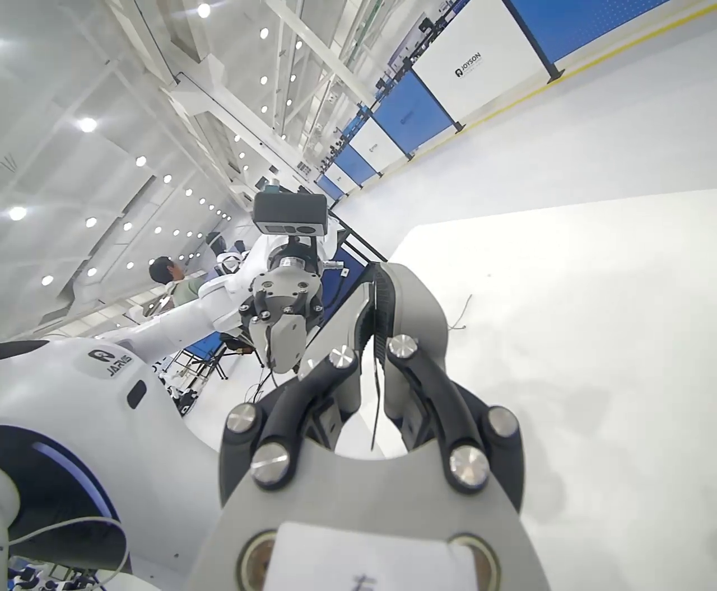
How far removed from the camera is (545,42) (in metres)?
2.33

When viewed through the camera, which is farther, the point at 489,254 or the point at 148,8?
the point at 148,8

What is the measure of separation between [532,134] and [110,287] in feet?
23.97

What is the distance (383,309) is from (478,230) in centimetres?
66.9

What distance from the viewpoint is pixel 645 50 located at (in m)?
1.68

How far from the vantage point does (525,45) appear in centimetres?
243.9

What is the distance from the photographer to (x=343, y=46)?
4.64 metres

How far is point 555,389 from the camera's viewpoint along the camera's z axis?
0.35 m

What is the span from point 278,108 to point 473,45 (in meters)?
4.18

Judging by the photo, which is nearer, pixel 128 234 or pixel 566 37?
pixel 566 37

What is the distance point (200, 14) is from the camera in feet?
9.89

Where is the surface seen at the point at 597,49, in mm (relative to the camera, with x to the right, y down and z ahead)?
(1993, -2021, 2123)

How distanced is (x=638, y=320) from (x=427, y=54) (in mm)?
3957

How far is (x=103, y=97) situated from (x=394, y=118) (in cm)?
380.4

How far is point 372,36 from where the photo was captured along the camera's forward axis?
4.26 metres

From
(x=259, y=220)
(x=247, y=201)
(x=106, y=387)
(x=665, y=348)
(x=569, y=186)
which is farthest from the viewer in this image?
(x=247, y=201)

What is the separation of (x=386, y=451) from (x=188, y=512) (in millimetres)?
328

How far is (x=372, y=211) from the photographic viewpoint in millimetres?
4407

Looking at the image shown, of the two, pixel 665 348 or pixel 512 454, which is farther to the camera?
pixel 665 348

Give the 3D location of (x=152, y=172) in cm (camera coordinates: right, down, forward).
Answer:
(-374.5, -195.9, 448.9)

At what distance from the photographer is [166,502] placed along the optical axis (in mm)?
356

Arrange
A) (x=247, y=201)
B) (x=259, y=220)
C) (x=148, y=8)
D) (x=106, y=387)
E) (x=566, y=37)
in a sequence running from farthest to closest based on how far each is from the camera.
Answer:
(x=247, y=201) > (x=148, y=8) > (x=566, y=37) > (x=106, y=387) > (x=259, y=220)

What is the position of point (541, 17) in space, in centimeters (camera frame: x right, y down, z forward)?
(152.8, -232.5, 216.1)
